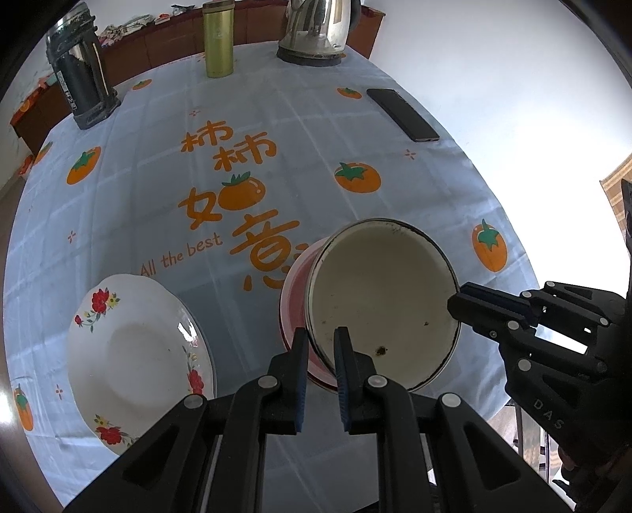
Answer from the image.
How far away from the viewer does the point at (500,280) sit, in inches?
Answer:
11.4 inches
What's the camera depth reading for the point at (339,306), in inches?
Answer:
6.8 inches
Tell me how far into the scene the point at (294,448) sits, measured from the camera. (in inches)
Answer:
7.4 inches
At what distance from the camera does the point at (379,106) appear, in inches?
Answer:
14.7 inches
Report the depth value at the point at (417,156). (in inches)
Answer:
13.3 inches
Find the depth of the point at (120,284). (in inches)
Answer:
6.7 inches
